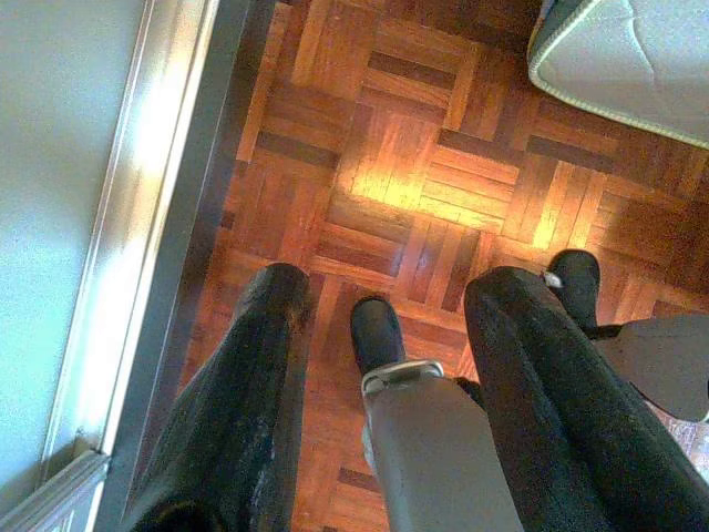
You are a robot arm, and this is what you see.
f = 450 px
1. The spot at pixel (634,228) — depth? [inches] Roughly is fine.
I'd estimate 26 inches.
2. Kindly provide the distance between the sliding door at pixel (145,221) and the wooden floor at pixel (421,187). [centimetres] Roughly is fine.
That's roughly 36 centimetres.
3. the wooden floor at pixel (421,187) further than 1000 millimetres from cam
No.
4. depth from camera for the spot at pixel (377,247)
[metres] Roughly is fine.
Approximately 0.65 metres.
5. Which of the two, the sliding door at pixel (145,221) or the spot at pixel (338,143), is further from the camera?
It's the spot at pixel (338,143).
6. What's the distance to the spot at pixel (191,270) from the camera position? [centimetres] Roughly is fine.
Around 60 centimetres.
